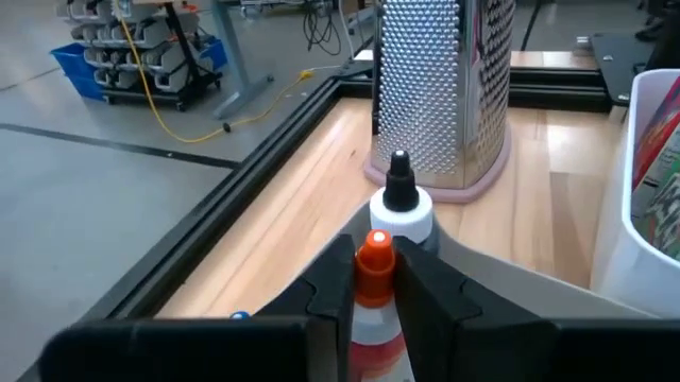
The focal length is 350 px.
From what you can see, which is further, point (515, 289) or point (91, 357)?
point (515, 289)

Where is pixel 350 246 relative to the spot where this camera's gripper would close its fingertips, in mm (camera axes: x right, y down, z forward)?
(-8, -4, -13)

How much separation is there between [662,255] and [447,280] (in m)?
0.110

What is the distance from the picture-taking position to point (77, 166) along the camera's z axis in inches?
86.75

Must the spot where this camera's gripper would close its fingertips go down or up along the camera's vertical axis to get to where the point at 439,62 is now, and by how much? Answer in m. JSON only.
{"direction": "up", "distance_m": 0.110}

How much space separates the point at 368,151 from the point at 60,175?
2.540m

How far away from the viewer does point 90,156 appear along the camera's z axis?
2284mm

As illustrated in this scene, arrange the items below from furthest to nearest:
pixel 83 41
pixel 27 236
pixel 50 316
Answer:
1. pixel 83 41
2. pixel 27 236
3. pixel 50 316

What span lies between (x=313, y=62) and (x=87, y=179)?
2051 millimetres

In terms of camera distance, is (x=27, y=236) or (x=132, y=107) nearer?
(x=27, y=236)

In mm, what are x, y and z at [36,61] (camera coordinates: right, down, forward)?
(-3491, -1519, 3884)

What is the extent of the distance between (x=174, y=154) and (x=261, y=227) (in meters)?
2.158

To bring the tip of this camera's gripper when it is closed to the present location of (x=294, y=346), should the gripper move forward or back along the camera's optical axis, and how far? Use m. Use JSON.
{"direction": "back", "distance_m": 0.075}

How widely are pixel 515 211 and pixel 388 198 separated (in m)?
0.172

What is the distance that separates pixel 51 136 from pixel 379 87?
326.5 cm

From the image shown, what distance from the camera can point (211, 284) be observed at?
25.2cm

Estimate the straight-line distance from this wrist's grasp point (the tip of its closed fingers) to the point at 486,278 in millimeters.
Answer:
102

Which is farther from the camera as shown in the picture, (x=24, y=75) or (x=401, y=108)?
(x=24, y=75)

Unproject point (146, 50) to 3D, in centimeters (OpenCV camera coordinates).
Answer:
(-140.6, -102.8, 243.4)

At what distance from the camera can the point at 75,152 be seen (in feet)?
7.739

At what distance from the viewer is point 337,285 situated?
0.236 ft

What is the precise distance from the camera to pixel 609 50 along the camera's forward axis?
1.377 feet

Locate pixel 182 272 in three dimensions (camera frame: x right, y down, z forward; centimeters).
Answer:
(-12.1, 5.9, 25.9)

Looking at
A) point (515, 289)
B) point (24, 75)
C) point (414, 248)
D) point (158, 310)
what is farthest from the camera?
point (24, 75)

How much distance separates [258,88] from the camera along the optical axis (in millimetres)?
2821

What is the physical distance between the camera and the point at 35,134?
104.96 inches

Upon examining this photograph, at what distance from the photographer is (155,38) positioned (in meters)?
2.410
